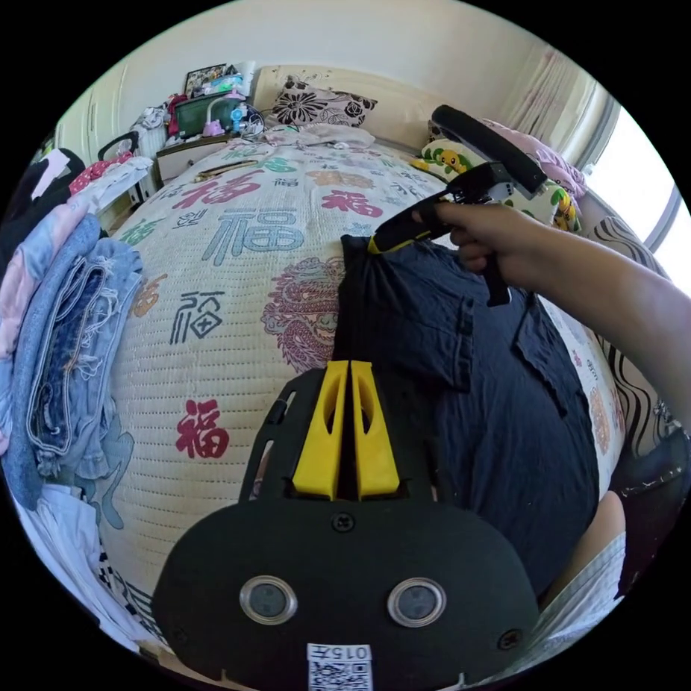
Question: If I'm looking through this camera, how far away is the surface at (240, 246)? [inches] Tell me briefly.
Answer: It's roughly 9.3 in from the lens.

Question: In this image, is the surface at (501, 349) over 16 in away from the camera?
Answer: nope

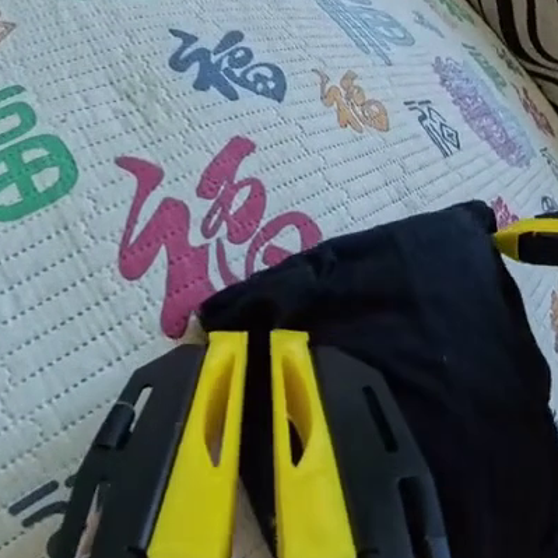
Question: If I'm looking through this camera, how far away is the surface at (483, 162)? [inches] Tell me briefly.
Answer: It's roughly 13.9 in from the lens.

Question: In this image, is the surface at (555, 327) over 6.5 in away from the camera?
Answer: yep

